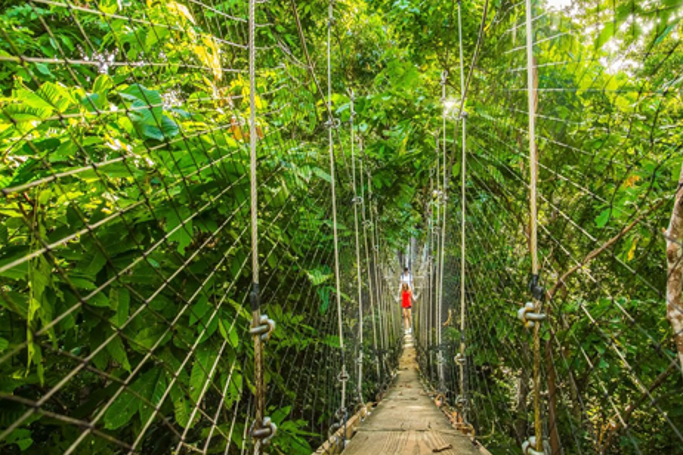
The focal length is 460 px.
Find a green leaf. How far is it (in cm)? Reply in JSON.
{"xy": [153, 395], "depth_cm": 169.6}
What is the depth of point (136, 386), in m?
1.694
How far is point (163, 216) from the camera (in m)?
1.785
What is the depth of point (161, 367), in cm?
172.6
